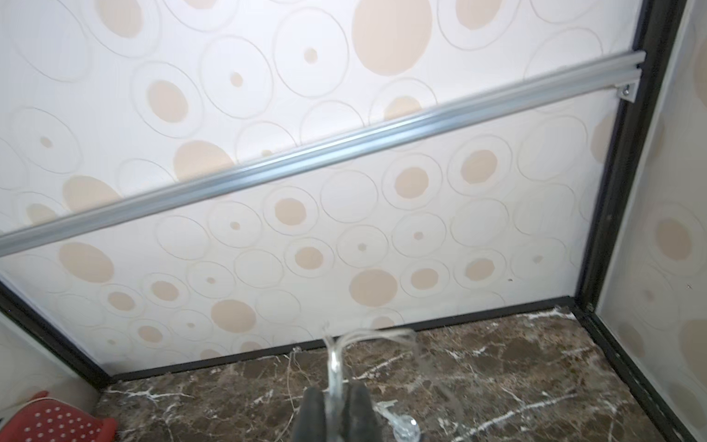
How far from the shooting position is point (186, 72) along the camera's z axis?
0.429 meters

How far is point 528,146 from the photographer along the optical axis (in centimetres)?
52.1

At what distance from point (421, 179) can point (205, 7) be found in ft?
1.287

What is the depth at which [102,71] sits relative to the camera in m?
0.422

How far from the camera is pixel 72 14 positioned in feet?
1.261

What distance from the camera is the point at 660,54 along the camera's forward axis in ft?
1.399

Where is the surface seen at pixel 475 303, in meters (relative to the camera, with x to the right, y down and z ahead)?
(0.267, 0.171, 0.704)

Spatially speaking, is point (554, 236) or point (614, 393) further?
point (554, 236)

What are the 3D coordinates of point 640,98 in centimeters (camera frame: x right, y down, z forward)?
(39.4, -15.7, 45.7)

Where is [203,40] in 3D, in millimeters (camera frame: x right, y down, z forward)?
(-204, -227, 410)

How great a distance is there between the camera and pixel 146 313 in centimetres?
69.6

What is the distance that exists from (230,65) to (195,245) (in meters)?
0.333

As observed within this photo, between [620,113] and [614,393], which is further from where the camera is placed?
[614,393]

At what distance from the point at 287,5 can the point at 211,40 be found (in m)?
0.111

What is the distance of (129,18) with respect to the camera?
0.391m

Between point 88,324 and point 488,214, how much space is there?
92.2cm

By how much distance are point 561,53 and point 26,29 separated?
2.371ft

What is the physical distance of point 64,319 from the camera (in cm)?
69.2

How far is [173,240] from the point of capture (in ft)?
1.935

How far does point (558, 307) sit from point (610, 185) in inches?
10.50

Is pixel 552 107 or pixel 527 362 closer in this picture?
pixel 552 107

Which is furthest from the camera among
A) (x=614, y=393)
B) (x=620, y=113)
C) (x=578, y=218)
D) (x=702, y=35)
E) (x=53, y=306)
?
(x=53, y=306)

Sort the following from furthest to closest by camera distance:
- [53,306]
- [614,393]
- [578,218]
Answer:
[53,306] → [578,218] → [614,393]
